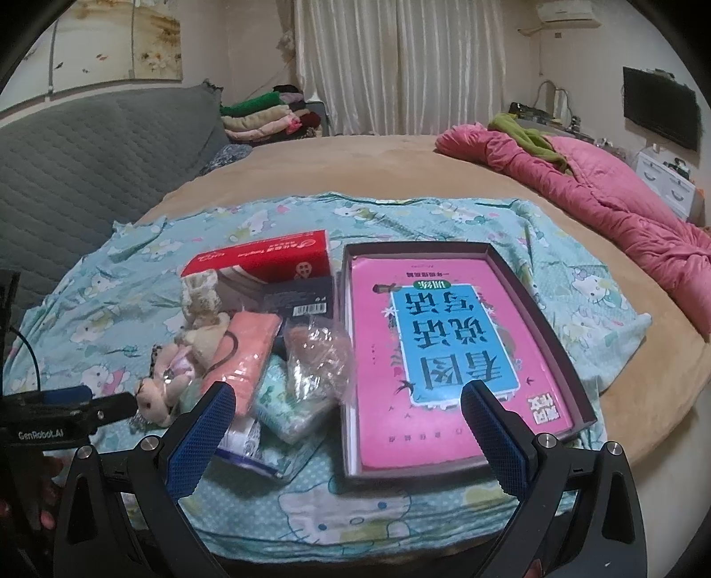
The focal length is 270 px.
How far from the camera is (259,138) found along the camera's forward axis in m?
1.582

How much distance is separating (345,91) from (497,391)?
2.884 meters

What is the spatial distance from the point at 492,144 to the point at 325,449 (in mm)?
1085

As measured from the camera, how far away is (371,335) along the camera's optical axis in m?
0.291

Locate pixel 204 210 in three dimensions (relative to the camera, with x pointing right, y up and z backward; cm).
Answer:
(-40.1, 25.6, -64.5)

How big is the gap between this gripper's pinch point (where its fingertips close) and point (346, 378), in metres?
0.056

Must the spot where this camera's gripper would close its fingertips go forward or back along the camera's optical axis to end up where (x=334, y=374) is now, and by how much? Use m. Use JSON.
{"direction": "forward", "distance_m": 0.052}

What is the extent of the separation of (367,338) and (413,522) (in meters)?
0.187

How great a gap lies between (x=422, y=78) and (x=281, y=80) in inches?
55.71

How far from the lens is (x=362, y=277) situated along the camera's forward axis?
36.4 centimetres

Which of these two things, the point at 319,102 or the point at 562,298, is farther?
the point at 319,102

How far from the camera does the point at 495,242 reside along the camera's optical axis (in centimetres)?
44.0

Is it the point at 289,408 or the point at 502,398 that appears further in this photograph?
the point at 502,398

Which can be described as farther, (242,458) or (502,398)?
(502,398)

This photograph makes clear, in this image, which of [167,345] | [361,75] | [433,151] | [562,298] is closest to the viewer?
[167,345]

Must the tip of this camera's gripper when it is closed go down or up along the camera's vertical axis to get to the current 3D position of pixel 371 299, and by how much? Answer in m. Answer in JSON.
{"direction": "up", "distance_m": 0.043}

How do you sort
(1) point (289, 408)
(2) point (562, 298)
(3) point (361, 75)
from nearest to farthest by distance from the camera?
(1) point (289, 408)
(2) point (562, 298)
(3) point (361, 75)

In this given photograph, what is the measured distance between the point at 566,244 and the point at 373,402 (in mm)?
496

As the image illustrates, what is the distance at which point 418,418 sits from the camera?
0.706ft

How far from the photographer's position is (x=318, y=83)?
2.029 metres

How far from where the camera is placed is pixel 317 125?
205.4cm

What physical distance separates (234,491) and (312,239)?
0.860 feet

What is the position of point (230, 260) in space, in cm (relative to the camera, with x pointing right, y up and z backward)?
(-13.4, 4.9, -28.3)

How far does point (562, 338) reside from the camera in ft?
0.828

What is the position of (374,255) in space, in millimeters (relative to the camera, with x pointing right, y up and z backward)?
(35, 70, -389)

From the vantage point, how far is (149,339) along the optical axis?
0.299m

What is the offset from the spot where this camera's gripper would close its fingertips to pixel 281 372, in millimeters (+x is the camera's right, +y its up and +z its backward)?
(-55, -17, -77)
